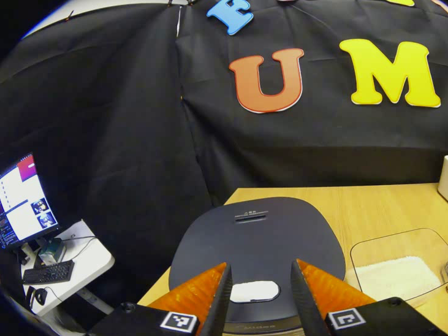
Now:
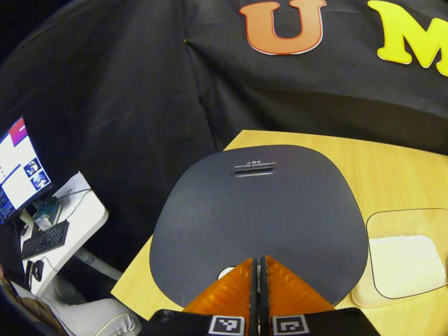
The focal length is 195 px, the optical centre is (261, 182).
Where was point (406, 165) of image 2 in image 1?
[390, 200]
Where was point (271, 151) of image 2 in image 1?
[264, 202]
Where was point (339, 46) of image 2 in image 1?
[317, 98]
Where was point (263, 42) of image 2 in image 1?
[251, 100]
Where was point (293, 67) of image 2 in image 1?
[279, 124]
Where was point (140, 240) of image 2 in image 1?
[141, 290]
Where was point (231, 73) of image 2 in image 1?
[225, 133]
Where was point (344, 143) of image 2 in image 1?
[331, 191]
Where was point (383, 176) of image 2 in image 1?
[370, 214]
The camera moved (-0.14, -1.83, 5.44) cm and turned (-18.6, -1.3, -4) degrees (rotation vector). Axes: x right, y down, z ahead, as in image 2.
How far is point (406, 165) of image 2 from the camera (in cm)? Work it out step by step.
Match in image 1: (390, 200)
Lens distortion: too large to triangulate
Depth ≈ 48.2 cm
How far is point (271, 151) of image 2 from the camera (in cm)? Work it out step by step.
Match in image 1: (264, 202)
Lens distortion: too large to triangulate
Depth ≈ 26.2 cm
